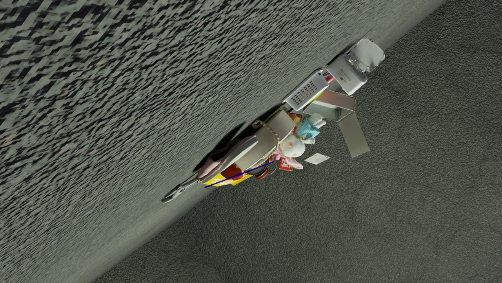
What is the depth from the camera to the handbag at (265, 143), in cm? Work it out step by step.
Edges: (288, 114), (239, 168)
Real size parallel to the image plane ≈ 21.8 cm
Size in pixels = √((288 - 239)² + (168 - 114)²) = 73 px
Focal length ≈ 360 px
Depth = focal length × real size / size in pixels = 360 × 21.8 / 73 = 107.5 cm
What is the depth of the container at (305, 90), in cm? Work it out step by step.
Edges: (285, 103), (323, 70)
Real size parallel to the image plane ≈ 13.8 cm
Size in pixels = √((323 - 285)² + (103 - 70)²) = 50 px
Depth = focal length × real size / size in pixels = 360 × 13.8 / 50 = 99.4 cm
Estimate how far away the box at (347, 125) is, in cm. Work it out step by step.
Edges: (314, 100), (369, 150)
Real size parallel to the image plane ≈ 29.2 cm
Size in pixels = √((369 - 314)² + (150 - 100)²) = 74 px
Depth = focal length × real size / size in pixels = 360 × 29.2 / 74 = 142.1 cm
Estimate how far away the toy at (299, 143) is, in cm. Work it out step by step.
Edges: (315, 113), (296, 168)
Real size parallel to the image plane ≈ 18.1 cm
Size in pixels = √((315 - 296)² + (168 - 113)²) = 58 px
Depth = focal length × real size / size in pixels = 360 × 18.1 / 58 = 112.3 cm
